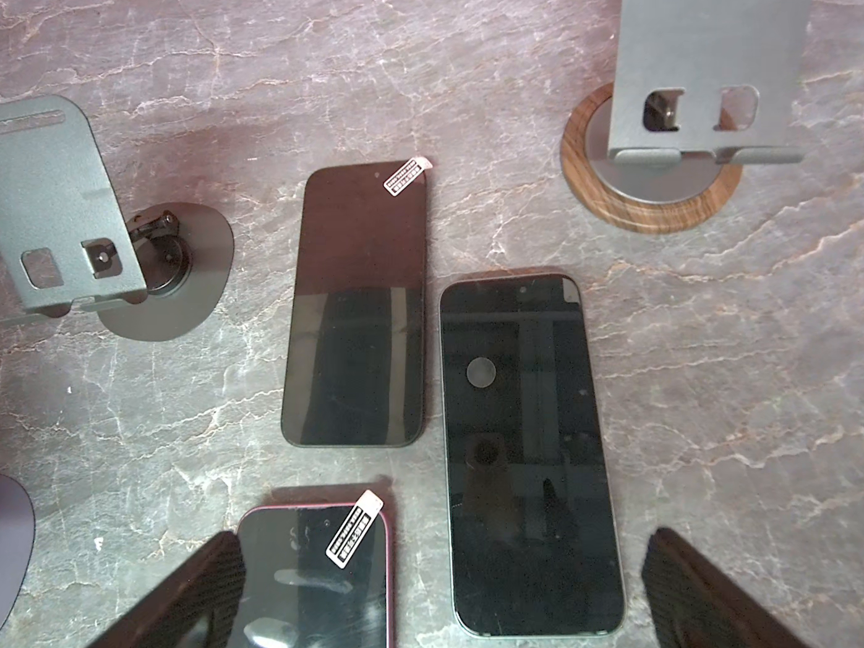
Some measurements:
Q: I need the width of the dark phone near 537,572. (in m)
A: Approximately 0.068 m
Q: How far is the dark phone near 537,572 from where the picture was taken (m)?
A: Approximately 0.174 m
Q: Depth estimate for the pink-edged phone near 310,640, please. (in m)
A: Approximately 0.174 m
